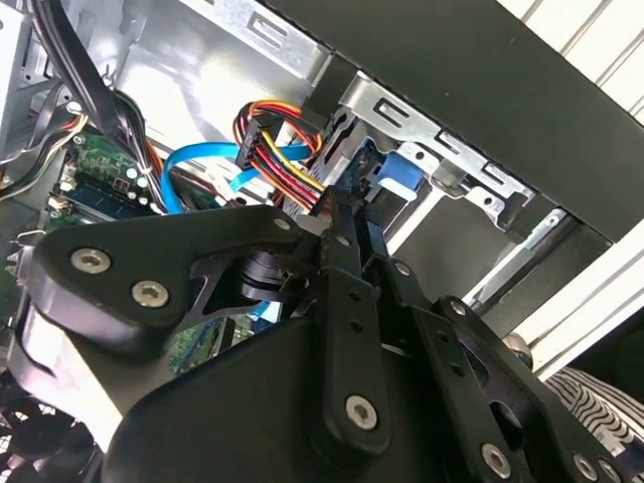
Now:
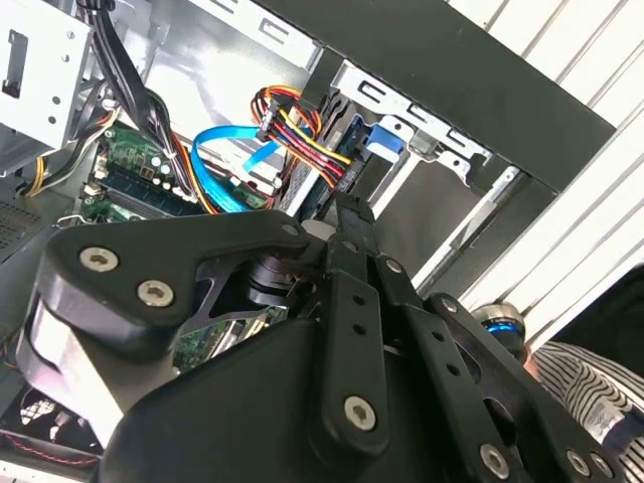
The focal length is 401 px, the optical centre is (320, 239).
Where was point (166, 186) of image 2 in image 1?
[143, 201]
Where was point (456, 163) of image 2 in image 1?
[487, 201]
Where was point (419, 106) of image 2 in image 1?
[449, 132]
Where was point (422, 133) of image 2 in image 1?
[448, 163]
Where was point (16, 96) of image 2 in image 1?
out of view
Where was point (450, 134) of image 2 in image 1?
[485, 168]
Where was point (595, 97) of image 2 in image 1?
hidden
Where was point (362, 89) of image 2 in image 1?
[379, 108]
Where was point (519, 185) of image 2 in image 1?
[565, 232]
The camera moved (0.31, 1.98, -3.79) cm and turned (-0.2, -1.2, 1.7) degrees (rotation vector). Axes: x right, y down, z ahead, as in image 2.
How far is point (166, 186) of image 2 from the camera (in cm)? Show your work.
In image 1: (143, 201)
Lens distortion: small
With the camera's turn undone = (143, 201) rotated by (0.2, 1.2, -1.7) degrees = (152, 205)
Shift in y = 205 - 186 = 19 px
Pixels from centre = 205 - 239 = -34 px
Depth = (focal length * move down - pixels from centre * move ahead) / shift = (401 * 1.98 - (-34) * (-3.79)) / 19 = (793.98 - 128.86) / 19 = 665.12 / 19 = 35.0 cm
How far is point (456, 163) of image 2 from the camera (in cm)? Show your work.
In image 1: (487, 201)
Lens distortion: small
With the camera's turn undone = (487, 201) rotated by (0.2, 1.2, -1.7) degrees = (496, 194)
Shift in x = 496 - 456 = 40 px
Pixels from centre = 496 - 320 = 176 px
Depth = (focal length * move right - pixels from centre * move ahead) / shift = (401 * 0.31 - 176 * (-3.79)) / 40 = (124.31 - (-667.04)) / 40 = 791.35 / 40 = 19.8 cm
